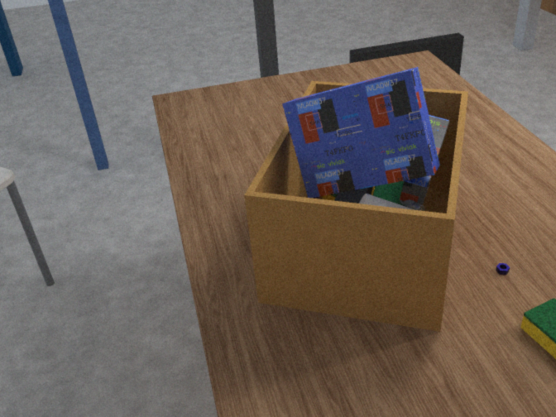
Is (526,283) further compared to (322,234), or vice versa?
(526,283)

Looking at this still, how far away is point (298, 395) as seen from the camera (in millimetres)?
855

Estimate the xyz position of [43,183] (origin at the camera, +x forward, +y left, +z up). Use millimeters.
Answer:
(2703, 1032, 111)

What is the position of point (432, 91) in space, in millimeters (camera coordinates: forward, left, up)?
(1113, -288, 219)

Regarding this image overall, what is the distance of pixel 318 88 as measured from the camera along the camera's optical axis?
3.863 feet

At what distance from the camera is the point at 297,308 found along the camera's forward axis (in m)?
0.991

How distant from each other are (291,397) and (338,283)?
186 millimetres

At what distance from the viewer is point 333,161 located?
3.153ft

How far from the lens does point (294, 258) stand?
3.041ft

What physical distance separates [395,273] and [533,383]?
0.246 m

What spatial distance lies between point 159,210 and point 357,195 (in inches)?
59.62

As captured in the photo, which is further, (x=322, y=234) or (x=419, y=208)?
(x=419, y=208)

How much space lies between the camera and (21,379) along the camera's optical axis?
1.822 meters

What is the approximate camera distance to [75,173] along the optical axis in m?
2.752

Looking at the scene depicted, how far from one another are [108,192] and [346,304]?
186.3 cm

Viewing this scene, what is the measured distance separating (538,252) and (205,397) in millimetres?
1044

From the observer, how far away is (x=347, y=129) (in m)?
0.936

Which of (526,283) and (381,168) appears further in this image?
(526,283)

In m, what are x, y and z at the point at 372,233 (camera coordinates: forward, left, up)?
(0.853, -0.135, -0.036)

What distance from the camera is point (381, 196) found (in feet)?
3.356

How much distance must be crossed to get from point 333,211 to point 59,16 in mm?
1905
